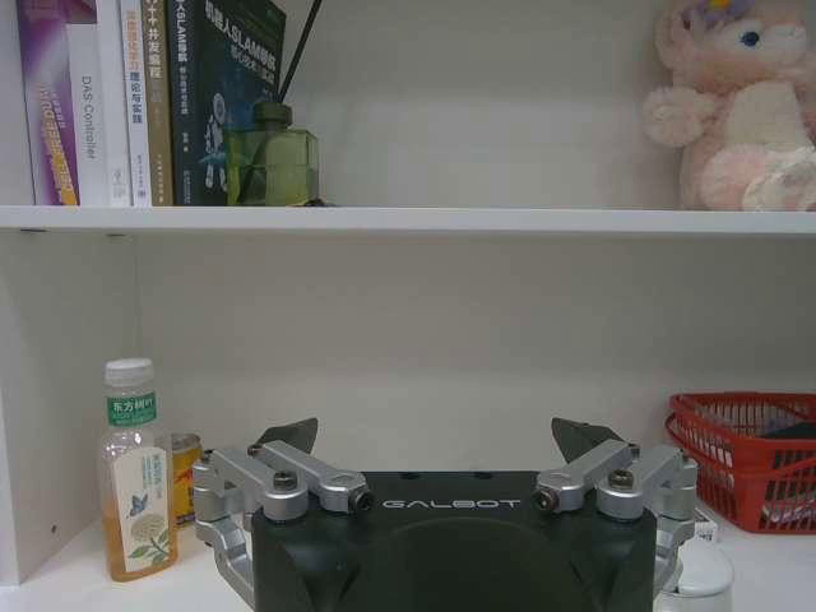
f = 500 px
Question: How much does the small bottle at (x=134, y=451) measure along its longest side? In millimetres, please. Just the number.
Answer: 207

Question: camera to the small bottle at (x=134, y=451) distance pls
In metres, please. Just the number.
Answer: 0.457

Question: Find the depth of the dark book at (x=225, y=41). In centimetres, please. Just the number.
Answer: 50.9

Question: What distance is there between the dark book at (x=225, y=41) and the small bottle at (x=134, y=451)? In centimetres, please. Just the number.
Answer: 41.2

